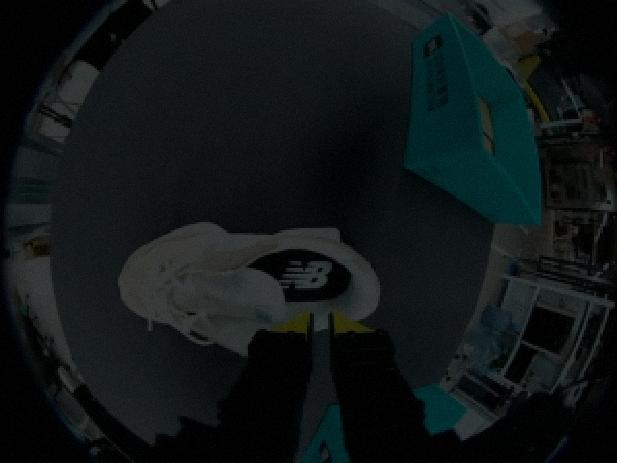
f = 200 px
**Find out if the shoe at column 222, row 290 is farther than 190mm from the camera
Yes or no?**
No

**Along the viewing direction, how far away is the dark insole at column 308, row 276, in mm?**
204

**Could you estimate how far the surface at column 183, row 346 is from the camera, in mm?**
208

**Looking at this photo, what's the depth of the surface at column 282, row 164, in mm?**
227

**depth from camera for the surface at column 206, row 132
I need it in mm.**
196

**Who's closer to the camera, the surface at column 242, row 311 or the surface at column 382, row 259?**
surface at column 242, row 311

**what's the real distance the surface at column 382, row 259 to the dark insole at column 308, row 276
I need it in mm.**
122

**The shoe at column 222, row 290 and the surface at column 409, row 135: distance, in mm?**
316

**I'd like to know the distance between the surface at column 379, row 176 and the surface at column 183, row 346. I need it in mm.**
368

